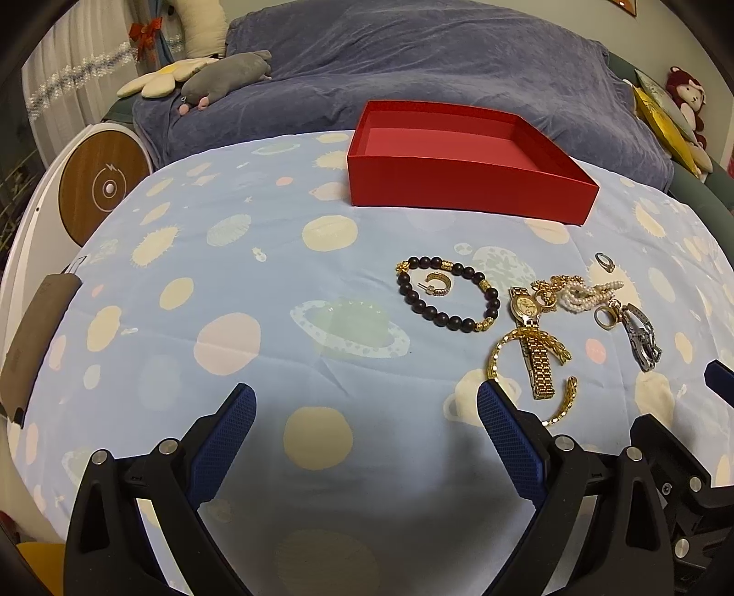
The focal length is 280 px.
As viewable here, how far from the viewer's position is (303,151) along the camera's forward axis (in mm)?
337

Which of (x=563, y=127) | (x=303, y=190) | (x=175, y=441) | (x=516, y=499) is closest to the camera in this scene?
(x=175, y=441)

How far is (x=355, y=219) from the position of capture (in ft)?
0.755

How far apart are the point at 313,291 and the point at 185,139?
3.489ft

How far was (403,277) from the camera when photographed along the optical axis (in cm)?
18.4

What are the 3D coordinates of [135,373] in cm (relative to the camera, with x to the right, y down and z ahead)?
(-16.6, 4.6, 14.8)

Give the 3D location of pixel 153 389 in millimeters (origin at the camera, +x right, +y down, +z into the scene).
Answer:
(-140, 53, 141)

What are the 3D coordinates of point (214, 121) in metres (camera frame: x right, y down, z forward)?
(-0.542, -0.655, 0.728)

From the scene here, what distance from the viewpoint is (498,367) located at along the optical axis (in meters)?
0.146

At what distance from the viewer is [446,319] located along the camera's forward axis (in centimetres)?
16.2

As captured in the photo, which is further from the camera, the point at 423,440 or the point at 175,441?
the point at 423,440

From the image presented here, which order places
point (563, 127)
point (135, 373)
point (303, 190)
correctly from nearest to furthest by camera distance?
point (135, 373) → point (303, 190) → point (563, 127)

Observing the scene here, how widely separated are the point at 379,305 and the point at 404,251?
0.175ft

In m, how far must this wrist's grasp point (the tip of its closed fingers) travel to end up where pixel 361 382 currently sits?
0.016

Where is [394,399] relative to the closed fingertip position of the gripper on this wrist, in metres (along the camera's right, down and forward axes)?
(0.013, 0.011, 0.009)

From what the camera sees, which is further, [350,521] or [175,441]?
[350,521]

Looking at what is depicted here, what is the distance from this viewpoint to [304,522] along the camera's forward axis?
0.334ft

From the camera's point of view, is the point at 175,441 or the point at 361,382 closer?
the point at 175,441

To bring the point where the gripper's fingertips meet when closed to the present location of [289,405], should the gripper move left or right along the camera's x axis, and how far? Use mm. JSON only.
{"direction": "left", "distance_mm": 41}

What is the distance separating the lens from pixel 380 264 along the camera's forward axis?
197mm

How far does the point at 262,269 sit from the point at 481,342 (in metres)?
0.159

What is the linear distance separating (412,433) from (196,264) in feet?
0.698

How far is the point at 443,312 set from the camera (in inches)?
6.46

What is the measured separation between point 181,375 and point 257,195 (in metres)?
0.203

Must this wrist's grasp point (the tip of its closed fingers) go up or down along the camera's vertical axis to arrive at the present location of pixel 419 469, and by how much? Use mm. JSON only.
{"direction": "down", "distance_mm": 41}

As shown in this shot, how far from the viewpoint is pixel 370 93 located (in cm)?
67.8

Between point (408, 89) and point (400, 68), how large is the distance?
1.077 ft
